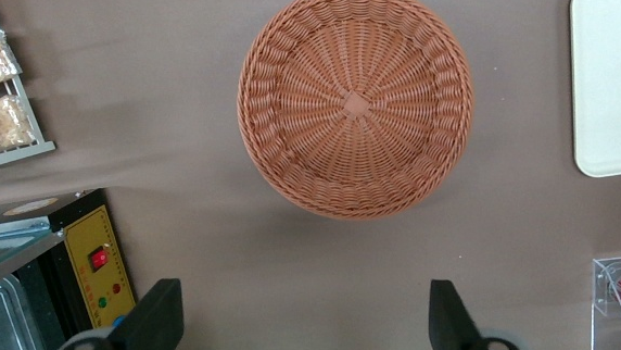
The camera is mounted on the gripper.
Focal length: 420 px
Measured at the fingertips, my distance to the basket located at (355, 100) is 416 mm.
